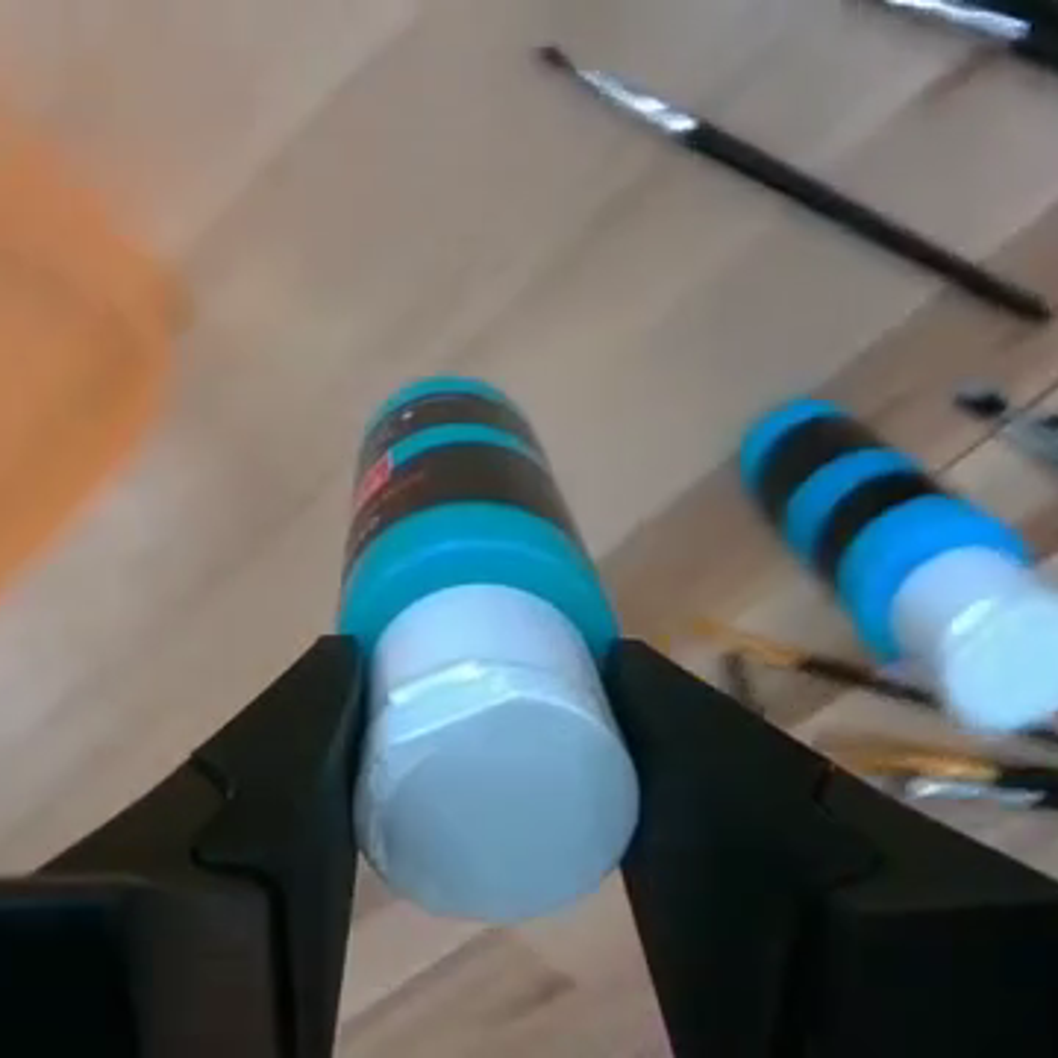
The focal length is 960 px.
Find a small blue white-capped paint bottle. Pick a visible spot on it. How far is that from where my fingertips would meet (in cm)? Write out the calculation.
Where the fingertips would meet: at (482, 703), depth ≈ 11.0 cm
Small blue white-capped paint bottle: at (921, 559), depth ≈ 18.0 cm
Forward = object depth − fingertip depth = 18.0 − 11.0 = 7.0 cm
Right of the fingertips ≈ 9.0 cm
Down from the fingertips ≈ -1.5 cm
Distance = √(forward² + right² + down²) = √(7.0² + 9.0² + (-1.5)²) = 11.5 cm
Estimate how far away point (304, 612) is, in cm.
26.9
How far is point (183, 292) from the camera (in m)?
0.229
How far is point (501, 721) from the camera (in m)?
0.082
